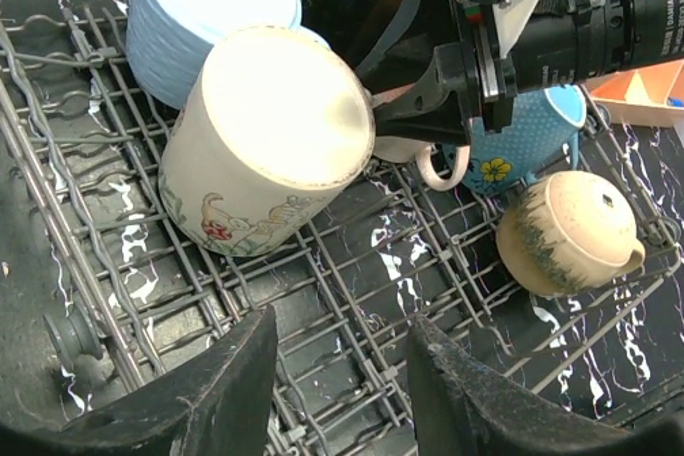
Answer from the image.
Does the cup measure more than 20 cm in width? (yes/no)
no

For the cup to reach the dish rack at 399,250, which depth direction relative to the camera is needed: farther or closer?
farther

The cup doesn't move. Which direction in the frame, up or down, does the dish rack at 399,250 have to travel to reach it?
up

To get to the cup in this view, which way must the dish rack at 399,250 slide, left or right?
left

